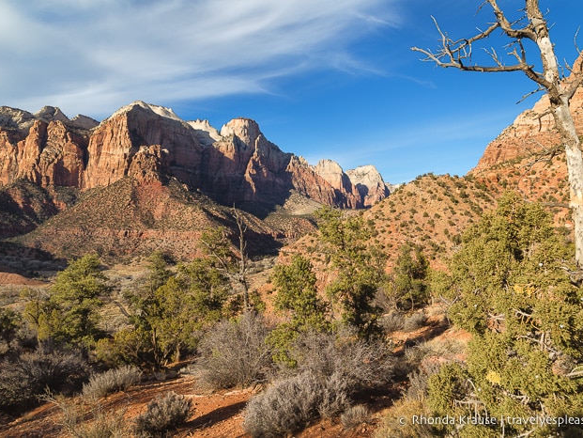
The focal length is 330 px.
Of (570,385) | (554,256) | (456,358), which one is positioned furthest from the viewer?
(456,358)

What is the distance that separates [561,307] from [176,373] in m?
14.6

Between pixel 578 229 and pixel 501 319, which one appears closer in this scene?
pixel 578 229

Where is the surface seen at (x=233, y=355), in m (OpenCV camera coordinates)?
(-1.71, 4.05, 9.74)

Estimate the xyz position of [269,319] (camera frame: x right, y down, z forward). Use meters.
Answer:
(-1.05, 4.97, 16.27)

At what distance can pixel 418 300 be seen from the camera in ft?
78.2

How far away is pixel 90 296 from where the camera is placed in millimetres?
19780

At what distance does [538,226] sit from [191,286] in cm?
1722

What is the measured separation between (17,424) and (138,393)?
10.1 ft

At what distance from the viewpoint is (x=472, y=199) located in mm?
33595

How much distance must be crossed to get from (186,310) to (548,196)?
3391 cm

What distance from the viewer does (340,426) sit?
6150 millimetres

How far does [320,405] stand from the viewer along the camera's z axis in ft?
21.2

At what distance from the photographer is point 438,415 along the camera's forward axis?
420 centimetres

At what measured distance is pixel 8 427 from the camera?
30.6ft

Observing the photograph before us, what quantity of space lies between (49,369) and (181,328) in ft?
20.4

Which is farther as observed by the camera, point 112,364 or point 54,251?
point 54,251

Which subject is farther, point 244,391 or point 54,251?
point 54,251

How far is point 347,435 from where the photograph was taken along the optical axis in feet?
18.8

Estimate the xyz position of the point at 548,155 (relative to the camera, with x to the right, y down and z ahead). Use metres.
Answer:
(2.99, -0.73, 3.73)

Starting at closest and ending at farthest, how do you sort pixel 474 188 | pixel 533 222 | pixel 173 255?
pixel 533 222 → pixel 474 188 → pixel 173 255

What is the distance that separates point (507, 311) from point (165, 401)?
23.1 ft

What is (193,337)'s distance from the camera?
16.8 meters
